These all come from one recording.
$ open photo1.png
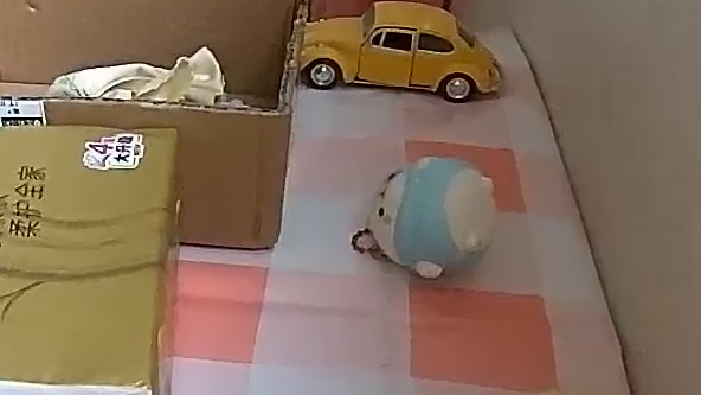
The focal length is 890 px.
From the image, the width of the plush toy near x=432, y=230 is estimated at 46 mm.
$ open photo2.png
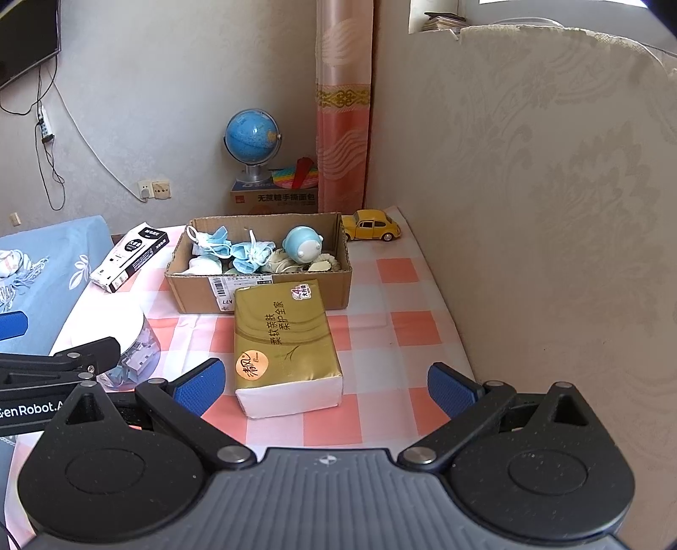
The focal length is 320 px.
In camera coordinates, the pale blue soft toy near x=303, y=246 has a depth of 387 mm.
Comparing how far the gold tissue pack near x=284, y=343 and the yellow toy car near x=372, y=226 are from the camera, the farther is the yellow toy car.
